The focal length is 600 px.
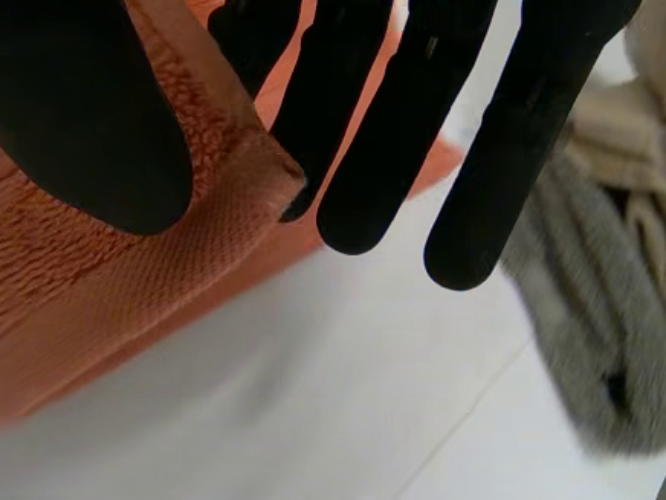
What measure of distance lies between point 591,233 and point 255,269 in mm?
185

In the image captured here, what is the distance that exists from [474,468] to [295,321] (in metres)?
0.12

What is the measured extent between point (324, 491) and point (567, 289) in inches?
7.05

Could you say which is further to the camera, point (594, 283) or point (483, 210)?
point (594, 283)

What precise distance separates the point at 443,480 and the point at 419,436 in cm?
2.3

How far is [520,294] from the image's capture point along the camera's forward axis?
1.143ft

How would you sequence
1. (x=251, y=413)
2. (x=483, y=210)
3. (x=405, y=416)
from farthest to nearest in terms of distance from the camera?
(x=405, y=416) > (x=251, y=413) > (x=483, y=210)

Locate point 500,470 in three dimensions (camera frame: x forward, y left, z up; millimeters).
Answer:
(297, -81, -107)

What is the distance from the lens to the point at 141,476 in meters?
0.20

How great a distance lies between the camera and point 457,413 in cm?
29.2

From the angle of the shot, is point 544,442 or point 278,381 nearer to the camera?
point 278,381

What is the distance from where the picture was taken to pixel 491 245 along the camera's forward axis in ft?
0.42

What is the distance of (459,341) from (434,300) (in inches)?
0.95

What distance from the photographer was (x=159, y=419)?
0.21 m

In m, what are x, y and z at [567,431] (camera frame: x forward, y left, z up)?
(0.335, -0.126, -0.099)

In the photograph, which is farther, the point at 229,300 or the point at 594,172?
the point at 594,172

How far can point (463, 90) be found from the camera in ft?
1.26

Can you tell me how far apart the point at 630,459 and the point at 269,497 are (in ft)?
0.80

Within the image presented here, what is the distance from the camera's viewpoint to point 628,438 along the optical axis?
12.50 inches

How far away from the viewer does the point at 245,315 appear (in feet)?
0.79

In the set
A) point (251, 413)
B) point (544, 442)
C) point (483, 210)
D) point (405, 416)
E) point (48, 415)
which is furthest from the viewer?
point (544, 442)

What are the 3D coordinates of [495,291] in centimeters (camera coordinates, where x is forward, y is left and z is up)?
(33.9, -8.8, -2.3)

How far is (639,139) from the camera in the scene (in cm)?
30.1
